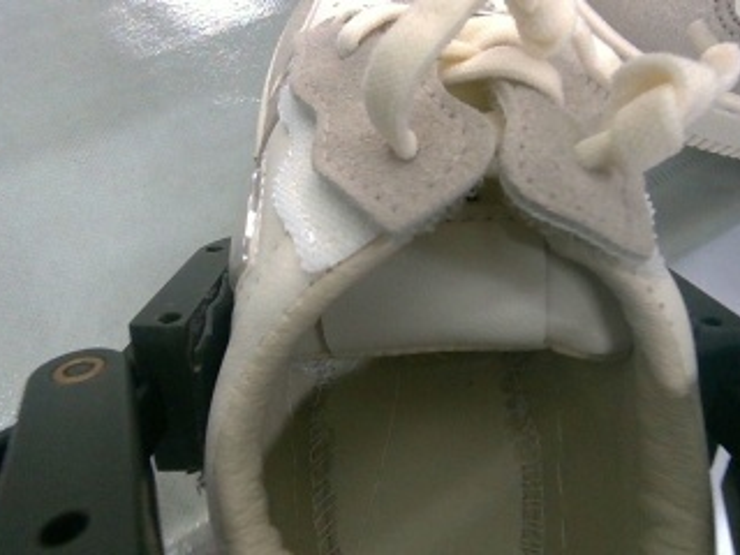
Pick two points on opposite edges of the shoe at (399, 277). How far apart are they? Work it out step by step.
Real span ≈ 6.8 cm
Endpoints: (231, 267), (679, 294)
Apparent span = √((679 - 231)² + (294 - 267)²) = 449 px
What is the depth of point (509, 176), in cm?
6.3
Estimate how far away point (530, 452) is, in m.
0.093
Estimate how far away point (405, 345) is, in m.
0.072
